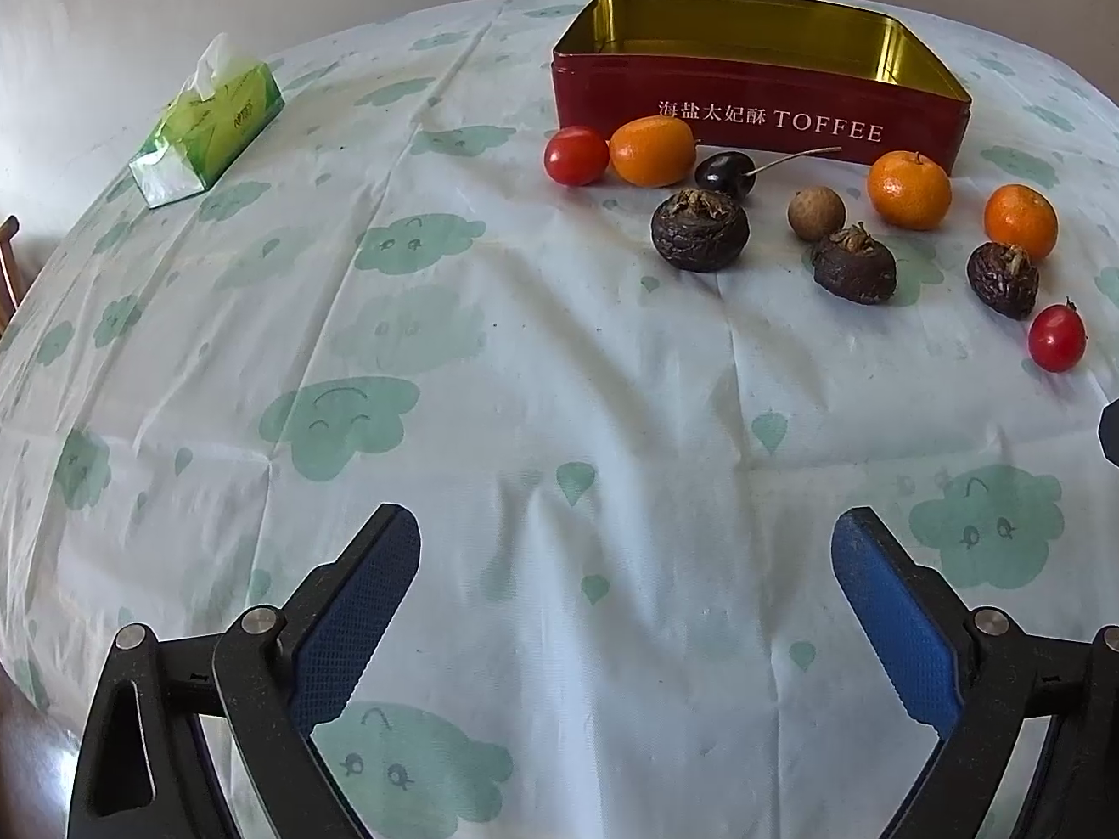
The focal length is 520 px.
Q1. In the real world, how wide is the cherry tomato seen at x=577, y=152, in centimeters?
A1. 3.0

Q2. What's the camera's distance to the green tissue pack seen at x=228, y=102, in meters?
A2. 0.303

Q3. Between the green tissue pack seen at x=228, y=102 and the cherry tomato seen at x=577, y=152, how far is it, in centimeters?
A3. 34.3

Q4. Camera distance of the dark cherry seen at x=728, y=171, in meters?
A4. 0.218

